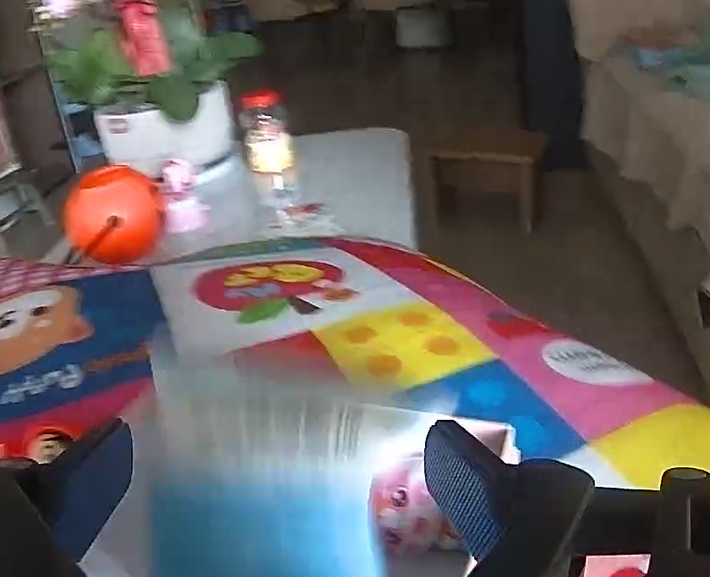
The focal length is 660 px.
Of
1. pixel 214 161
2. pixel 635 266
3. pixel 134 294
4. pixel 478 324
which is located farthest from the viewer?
pixel 635 266

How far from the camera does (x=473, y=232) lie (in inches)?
68.15

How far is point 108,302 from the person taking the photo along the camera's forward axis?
53.8cm

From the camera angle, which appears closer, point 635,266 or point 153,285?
point 153,285

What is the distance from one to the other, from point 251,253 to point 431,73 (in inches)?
117.00

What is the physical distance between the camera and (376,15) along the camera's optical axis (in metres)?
3.71

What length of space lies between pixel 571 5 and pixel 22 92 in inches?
84.98

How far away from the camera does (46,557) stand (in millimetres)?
65

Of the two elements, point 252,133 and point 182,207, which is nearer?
point 182,207

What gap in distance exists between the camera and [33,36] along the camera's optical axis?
2.48 m

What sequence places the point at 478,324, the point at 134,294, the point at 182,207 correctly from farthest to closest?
1. the point at 182,207
2. the point at 134,294
3. the point at 478,324

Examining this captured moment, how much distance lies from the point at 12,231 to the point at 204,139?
1.43 m

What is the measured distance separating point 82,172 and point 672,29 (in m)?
2.42

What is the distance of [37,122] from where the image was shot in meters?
2.57

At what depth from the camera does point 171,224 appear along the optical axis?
0.97 metres

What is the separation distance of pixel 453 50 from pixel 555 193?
2173 millimetres

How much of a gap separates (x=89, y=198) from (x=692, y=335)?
1005 mm

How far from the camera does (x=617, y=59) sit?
4.923 feet

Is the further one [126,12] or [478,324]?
[126,12]

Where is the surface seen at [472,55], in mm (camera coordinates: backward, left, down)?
(-3519, -678, -1284)

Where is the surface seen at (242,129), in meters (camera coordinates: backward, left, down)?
(-1.231, 0.211, -0.302)

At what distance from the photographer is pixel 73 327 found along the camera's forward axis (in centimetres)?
50.7

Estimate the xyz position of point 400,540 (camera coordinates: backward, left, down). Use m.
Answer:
(-0.297, -0.023, 0.118)
